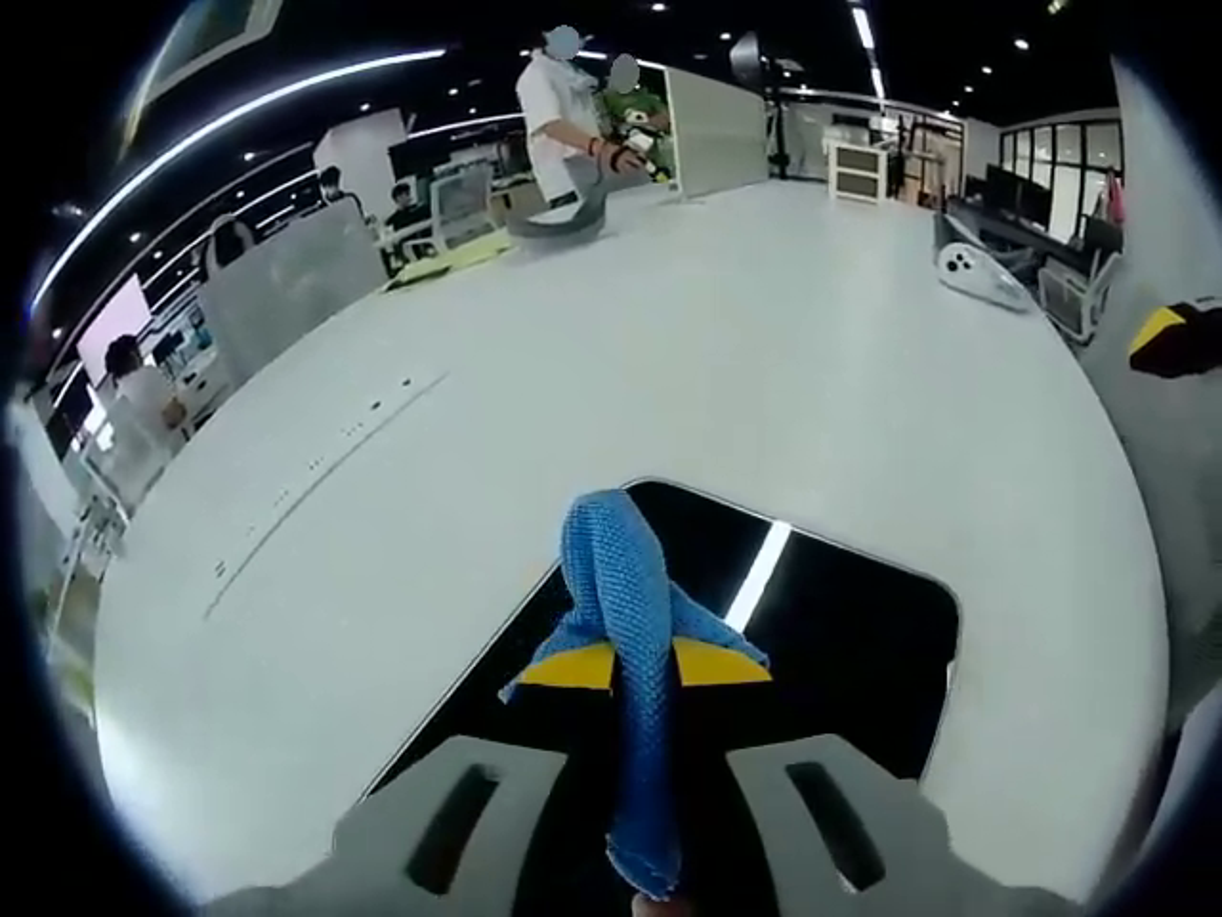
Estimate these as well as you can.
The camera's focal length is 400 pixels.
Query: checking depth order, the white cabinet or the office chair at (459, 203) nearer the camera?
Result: the white cabinet
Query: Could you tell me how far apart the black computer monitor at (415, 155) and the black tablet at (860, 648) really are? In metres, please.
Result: 4.384 m
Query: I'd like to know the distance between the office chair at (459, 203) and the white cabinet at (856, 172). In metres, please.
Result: 2.128 m
